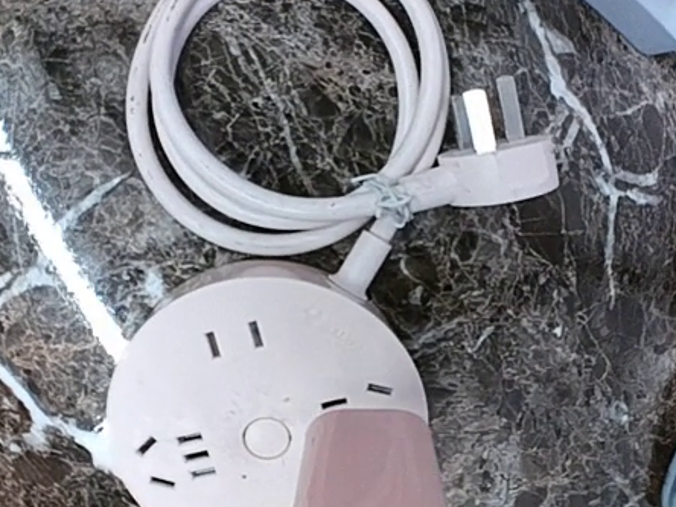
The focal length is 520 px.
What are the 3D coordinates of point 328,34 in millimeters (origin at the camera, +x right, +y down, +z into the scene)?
(-4, -72, 162)

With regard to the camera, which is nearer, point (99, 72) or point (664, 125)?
point (99, 72)

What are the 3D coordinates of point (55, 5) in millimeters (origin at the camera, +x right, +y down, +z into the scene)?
(-98, -86, 149)

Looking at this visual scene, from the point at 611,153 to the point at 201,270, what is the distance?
0.156 meters

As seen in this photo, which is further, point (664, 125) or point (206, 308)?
point (664, 125)

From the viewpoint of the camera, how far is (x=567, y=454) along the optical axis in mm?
197

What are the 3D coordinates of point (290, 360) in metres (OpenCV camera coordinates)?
(-0.014, 0.030, 0.146)

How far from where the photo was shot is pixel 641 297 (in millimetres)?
190

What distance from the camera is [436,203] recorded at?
150 millimetres

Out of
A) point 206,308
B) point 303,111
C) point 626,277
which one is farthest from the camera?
point 626,277

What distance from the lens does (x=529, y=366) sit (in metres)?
0.188

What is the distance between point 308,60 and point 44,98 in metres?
0.090

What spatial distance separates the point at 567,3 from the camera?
0.169 metres

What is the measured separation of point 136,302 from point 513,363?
0.138m

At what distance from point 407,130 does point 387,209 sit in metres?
0.030

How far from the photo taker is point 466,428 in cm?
18.9

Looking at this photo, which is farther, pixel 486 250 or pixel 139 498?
pixel 486 250

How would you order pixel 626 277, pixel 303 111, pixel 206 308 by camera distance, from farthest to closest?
pixel 626 277
pixel 303 111
pixel 206 308

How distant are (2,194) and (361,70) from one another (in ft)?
0.428

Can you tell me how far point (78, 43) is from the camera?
0.500ft

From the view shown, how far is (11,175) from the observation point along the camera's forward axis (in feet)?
0.511

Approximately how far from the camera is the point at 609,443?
0.654ft

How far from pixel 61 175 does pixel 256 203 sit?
7.1cm
